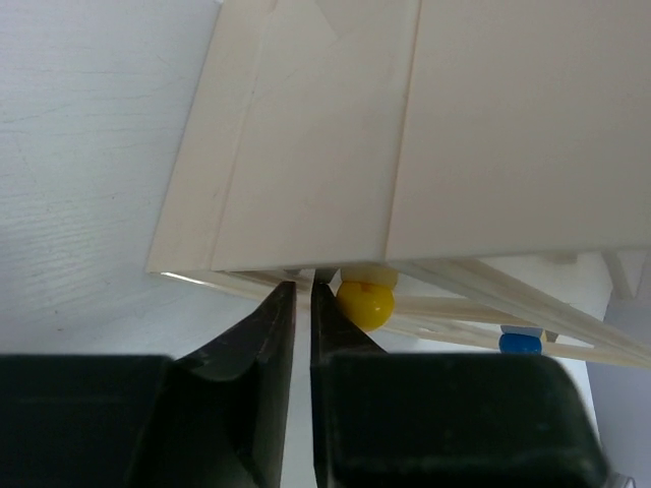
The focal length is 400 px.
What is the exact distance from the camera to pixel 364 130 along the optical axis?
106 millimetres

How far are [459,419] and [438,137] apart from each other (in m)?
0.071

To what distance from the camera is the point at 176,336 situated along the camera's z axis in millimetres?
209

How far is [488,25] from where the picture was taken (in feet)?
0.287

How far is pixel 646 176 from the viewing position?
6.0cm

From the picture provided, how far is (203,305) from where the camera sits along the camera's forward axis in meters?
0.220

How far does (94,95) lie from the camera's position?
0.191 metres

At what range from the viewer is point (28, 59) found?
0.176m

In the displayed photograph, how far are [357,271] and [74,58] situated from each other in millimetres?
173

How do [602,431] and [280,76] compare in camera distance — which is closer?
[280,76]

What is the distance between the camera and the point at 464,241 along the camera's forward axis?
0.077 m

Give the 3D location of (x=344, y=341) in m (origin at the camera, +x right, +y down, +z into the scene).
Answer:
(0.006, 0.021, 0.090)

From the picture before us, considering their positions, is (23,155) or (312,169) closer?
(312,169)

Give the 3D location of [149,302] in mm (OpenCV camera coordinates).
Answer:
(-86, 28, 202)

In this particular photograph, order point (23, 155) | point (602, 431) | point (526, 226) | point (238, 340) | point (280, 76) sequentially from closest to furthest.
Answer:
point (526, 226)
point (238, 340)
point (280, 76)
point (23, 155)
point (602, 431)

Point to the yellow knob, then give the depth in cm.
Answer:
(364, 303), 12.5 cm

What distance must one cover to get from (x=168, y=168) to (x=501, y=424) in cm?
21.2
